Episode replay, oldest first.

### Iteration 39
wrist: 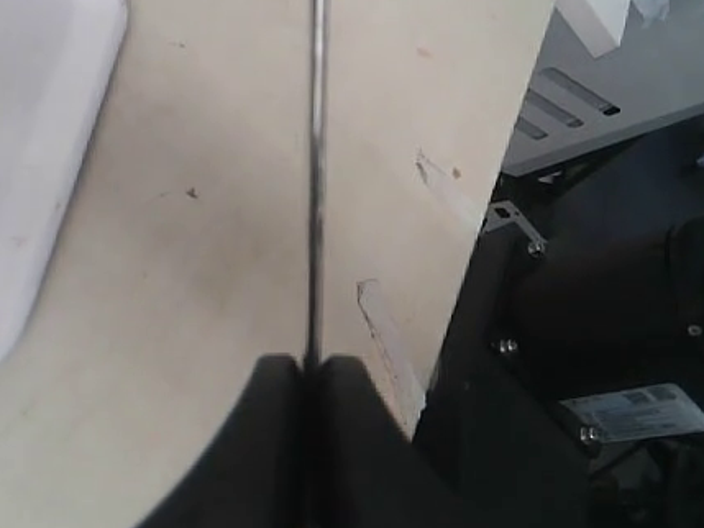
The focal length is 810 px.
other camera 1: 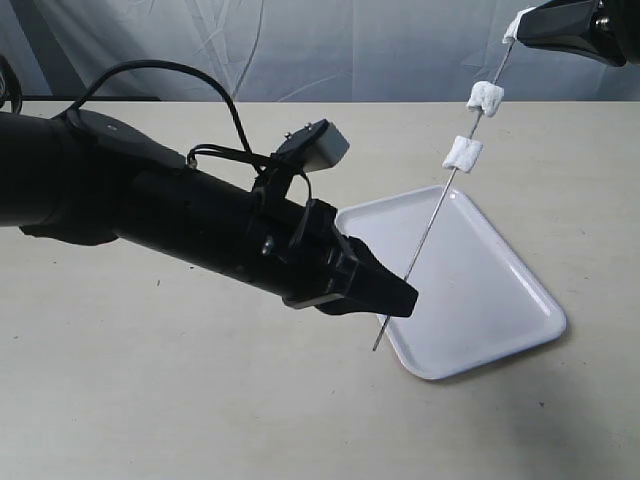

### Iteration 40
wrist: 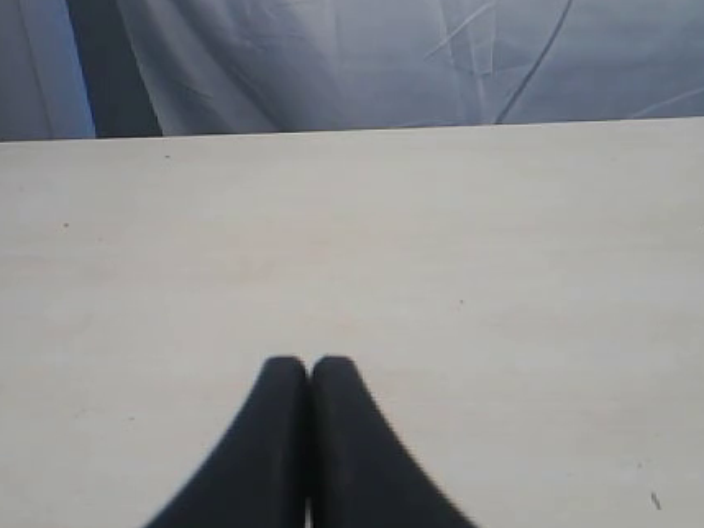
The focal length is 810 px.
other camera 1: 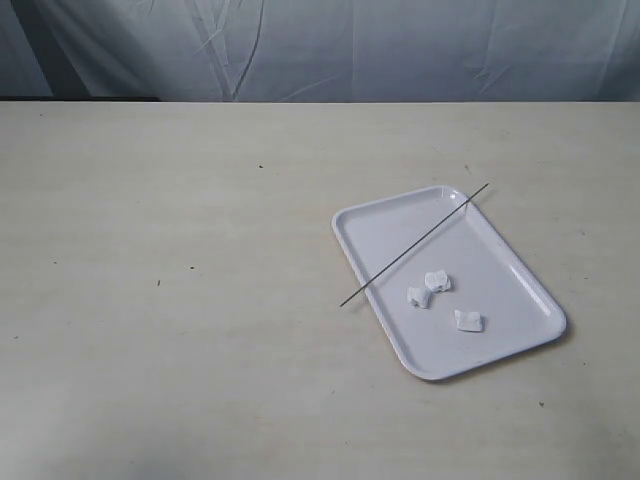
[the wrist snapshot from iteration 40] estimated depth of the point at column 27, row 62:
0.924 meters
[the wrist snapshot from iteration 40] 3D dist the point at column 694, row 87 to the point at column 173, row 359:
0.627 meters
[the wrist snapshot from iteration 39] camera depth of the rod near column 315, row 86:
0.404 meters
